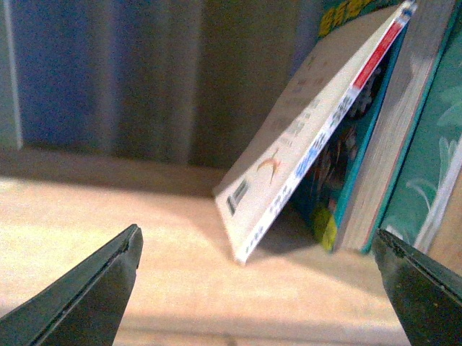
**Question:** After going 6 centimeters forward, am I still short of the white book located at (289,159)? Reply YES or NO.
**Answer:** YES

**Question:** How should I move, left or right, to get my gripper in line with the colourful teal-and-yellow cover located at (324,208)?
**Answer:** right

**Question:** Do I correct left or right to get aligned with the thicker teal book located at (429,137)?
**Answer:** right

